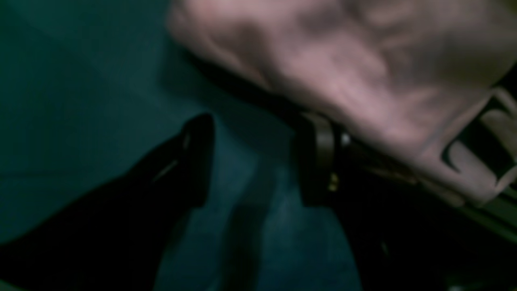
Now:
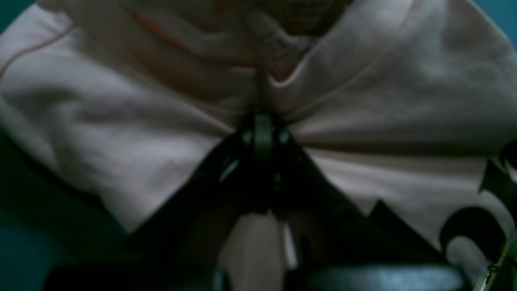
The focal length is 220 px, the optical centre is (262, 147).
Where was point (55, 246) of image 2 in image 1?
[253, 149]
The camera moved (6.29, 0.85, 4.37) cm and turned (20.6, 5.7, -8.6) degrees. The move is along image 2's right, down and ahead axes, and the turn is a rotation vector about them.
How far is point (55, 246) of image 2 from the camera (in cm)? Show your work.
Match in image 1: (253, 149)
Lens distortion: small
Corrected for the turn = (253, 149) rotated by (-20.6, -5.7, 8.6) degrees = (223, 229)
Parallax in x = 223 − 55 = 168 px
Pixels from centre = 223 − 262 = -39 px
Depth = (focal length × move right − pixels from centre × move ahead) / parallax = (220 × 6.29 − (-39) × 4.37) / 168 = (1383.8 − (-170.43)) / 168 = 1554.23 / 168 = 9.3 cm
